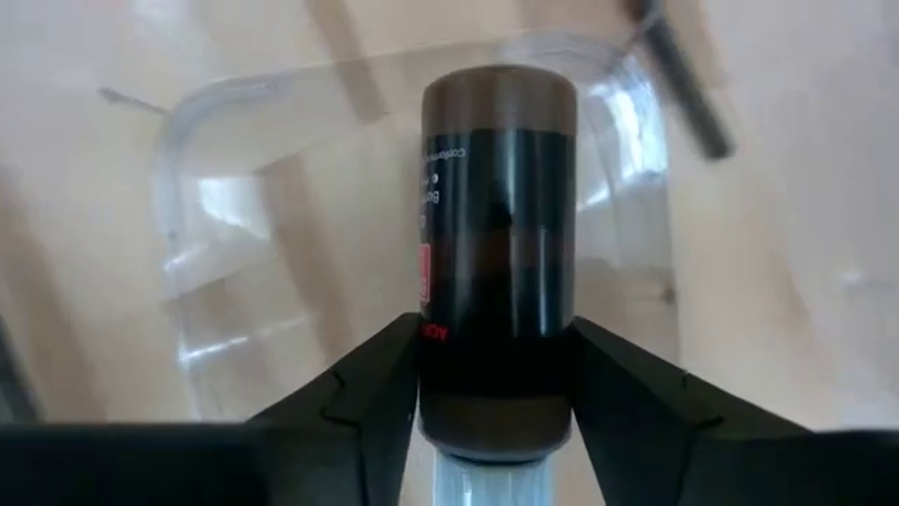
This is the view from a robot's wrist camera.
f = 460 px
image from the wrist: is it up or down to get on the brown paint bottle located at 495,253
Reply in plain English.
To be aimed dead at the brown paint bottle located at 495,253, I should move in my camera view up.
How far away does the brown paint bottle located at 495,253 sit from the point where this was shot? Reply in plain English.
The distance from the camera to the brown paint bottle located at 495,253 is 8.9 cm.
